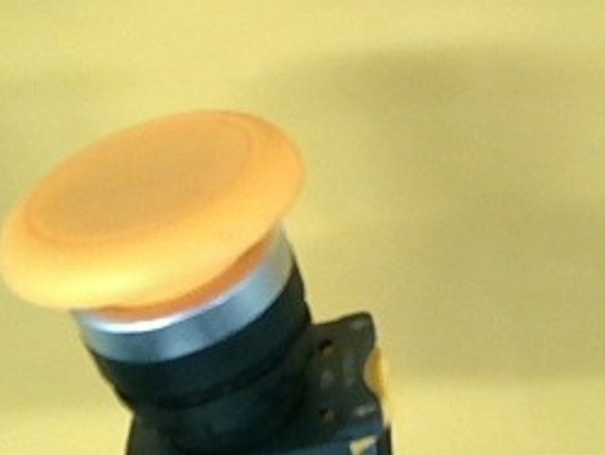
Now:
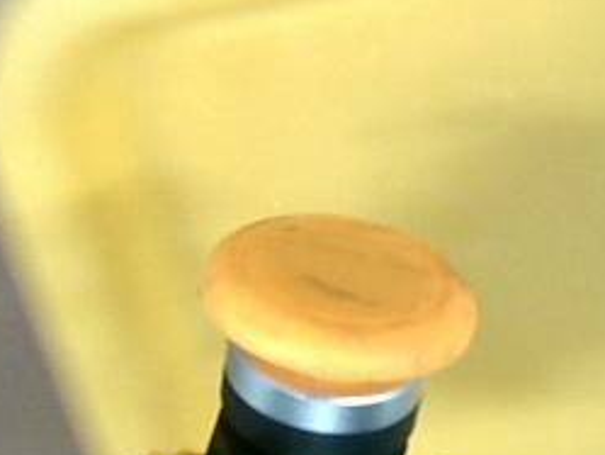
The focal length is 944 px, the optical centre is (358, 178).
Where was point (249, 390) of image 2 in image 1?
moved
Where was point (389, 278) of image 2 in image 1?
moved
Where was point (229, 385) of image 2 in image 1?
moved
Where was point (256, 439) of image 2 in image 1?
moved
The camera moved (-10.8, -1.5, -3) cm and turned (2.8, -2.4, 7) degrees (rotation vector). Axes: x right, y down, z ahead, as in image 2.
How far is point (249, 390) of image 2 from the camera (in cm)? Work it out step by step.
Match in image 1: it moved, so can't triangulate
Depth by eye ≈ 13.2 cm
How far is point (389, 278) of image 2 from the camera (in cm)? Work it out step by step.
Match in image 1: it moved, so can't triangulate
Depth by eye ≈ 13.6 cm
